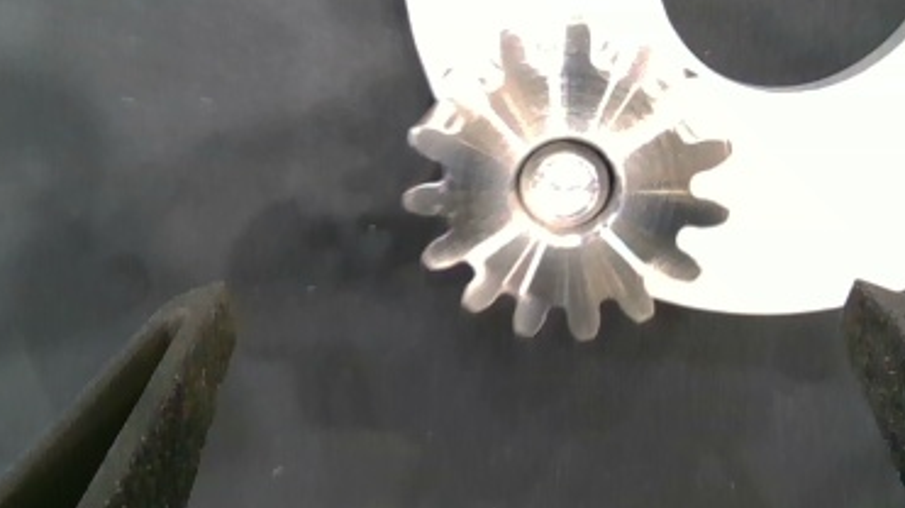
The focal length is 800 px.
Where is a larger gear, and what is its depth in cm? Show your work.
Pixel: (569, 157)
Edges: (467, 86), (659, 274)
Size in pixels = √((659 - 467)² + (274 - 86)²) = 269 px
Actual size ≈ 3.9 cm
Distance = focal length × actual size / size in pixels = 800 × 3.9 / 269 = 11.6 cm
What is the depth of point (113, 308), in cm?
18.3
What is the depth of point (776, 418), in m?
0.180
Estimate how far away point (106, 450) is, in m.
0.093
